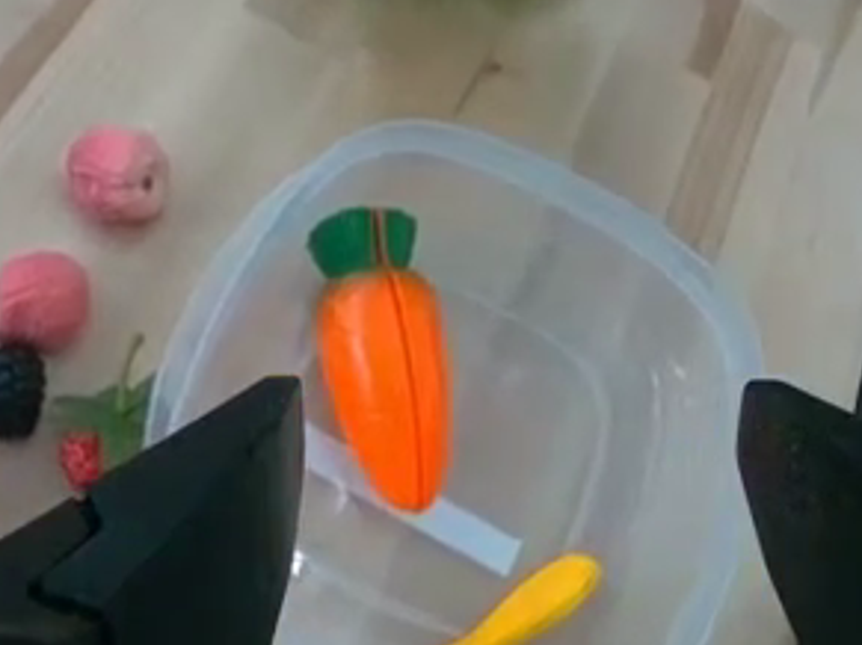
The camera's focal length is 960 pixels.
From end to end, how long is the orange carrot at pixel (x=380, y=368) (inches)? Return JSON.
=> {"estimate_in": 3.5}
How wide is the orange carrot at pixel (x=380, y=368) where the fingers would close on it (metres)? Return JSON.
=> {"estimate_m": 0.038}
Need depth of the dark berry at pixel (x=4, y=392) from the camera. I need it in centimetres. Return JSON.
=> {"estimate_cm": 26.7}
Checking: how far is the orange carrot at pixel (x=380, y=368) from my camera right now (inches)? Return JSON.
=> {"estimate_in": 10.9}
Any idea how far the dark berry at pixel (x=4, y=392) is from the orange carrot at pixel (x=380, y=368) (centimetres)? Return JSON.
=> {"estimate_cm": 10.5}
